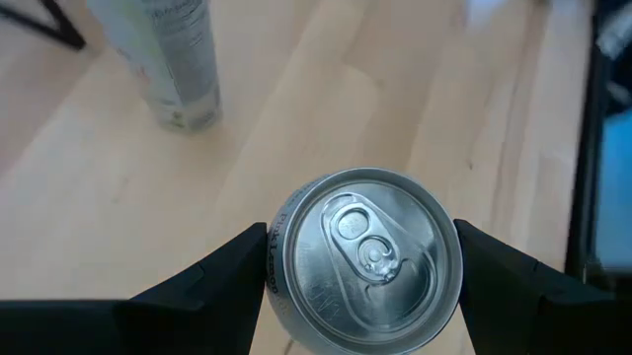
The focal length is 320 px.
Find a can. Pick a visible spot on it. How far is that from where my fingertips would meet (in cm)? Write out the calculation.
Where the fingertips would meet: at (348, 236), depth ≈ 11.0 cm
Can: at (365, 262), depth ≈ 9.4 cm
Forward = object depth - fingertip depth = 9.4 - 11.0 = -1.6 cm
Right of the fingertips ≈ 0.4 cm
Down from the fingertips ≈ 0.5 cm
Distance = √(forward² + right² + down²) = √((-1.6)² + 0.4² + 0.5²) = 1.7 cm
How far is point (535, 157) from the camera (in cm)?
34.4
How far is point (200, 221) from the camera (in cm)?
25.1
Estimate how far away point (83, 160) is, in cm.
24.4
